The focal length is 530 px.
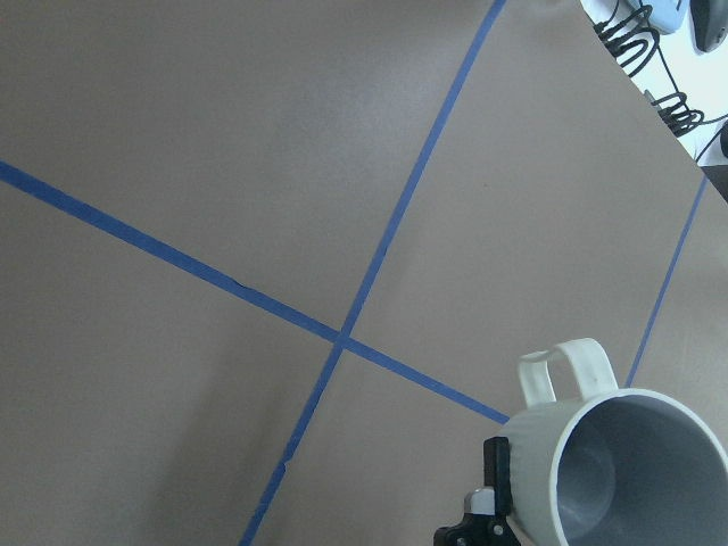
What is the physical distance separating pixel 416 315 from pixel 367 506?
0.168m

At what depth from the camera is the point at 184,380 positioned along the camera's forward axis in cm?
36.2

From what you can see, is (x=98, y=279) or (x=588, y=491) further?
(x=98, y=279)

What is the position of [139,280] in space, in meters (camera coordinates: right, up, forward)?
(-0.145, -0.003, 0.342)

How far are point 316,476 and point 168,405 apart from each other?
0.135 m

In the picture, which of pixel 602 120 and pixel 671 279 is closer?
pixel 602 120

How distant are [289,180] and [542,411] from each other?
23.4 cm

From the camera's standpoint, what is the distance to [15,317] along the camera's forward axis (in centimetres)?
30.8

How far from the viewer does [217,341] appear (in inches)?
14.64

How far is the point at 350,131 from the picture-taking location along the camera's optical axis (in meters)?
0.411

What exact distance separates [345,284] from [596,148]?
333 millimetres

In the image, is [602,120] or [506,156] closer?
[506,156]

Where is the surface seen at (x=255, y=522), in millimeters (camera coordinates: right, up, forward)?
(-82, -186, 398)

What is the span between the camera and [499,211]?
50.1 centimetres

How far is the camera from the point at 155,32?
33.3 centimetres

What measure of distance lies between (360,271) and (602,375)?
8.53 inches

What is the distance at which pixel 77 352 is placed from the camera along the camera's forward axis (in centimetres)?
32.7

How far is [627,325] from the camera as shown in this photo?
2.051 ft

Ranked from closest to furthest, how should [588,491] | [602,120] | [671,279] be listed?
[588,491], [602,120], [671,279]

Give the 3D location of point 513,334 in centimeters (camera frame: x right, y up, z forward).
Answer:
(14.8, -5.9, 52.6)

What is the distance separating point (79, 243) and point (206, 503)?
20.0cm

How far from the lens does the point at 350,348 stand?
429mm

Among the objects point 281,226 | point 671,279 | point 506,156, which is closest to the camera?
point 281,226
